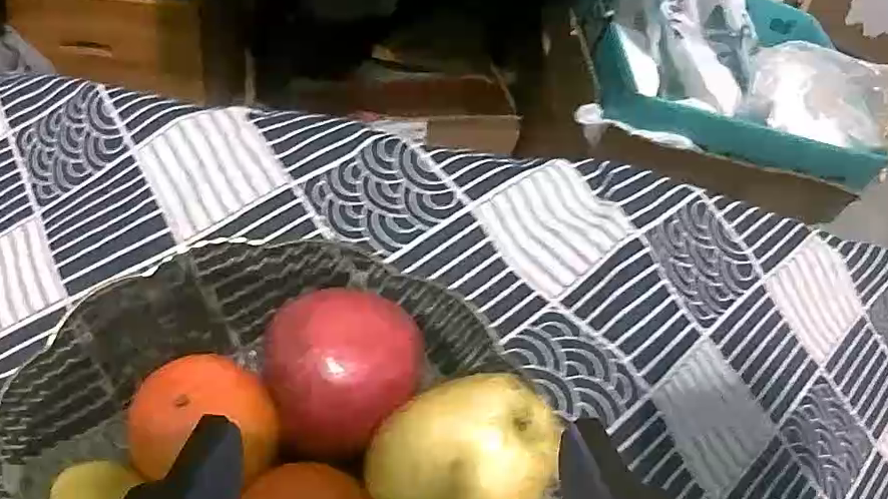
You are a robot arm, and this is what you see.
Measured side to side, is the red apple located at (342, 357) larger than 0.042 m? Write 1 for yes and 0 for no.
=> 1
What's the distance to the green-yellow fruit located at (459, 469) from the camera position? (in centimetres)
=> 19.8 cm.
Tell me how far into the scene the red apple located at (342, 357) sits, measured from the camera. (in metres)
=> 0.237 m.
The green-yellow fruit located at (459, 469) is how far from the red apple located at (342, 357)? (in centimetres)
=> 6.6 cm.
